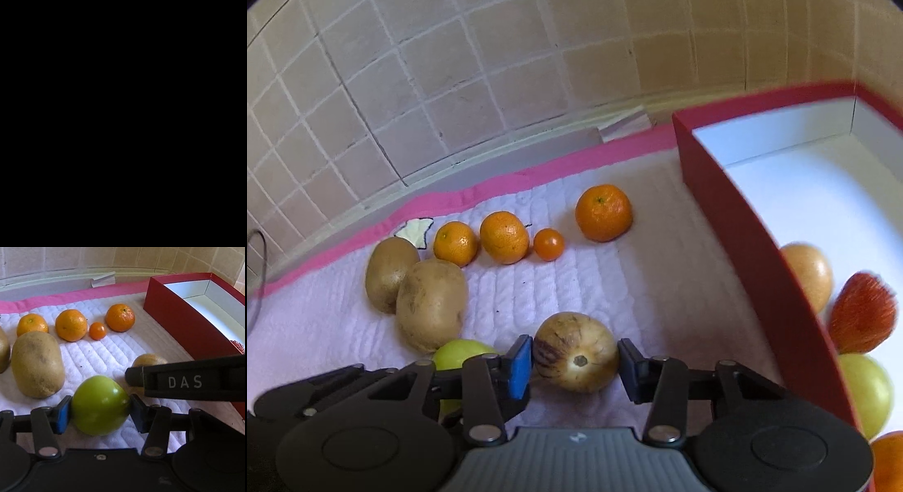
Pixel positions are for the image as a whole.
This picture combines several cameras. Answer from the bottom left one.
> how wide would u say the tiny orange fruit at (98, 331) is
Close to 2 centimetres.
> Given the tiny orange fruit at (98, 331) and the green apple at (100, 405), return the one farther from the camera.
The tiny orange fruit sits farther back.
